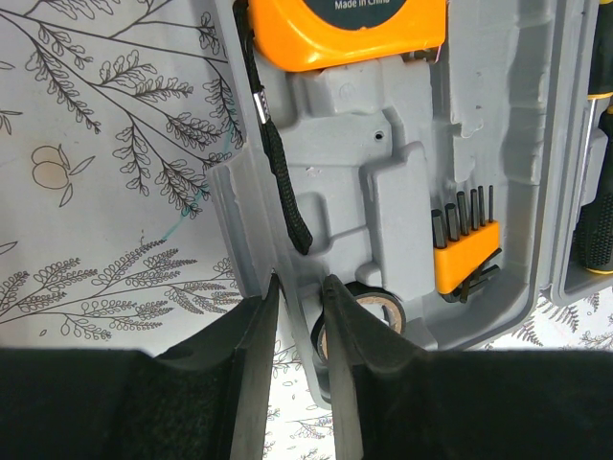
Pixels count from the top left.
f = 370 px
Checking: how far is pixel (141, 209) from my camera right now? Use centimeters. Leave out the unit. 12.7
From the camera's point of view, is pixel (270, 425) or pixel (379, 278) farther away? pixel (270, 425)
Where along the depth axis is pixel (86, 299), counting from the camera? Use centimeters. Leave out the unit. 13.1
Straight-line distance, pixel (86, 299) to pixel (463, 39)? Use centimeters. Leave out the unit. 15.8
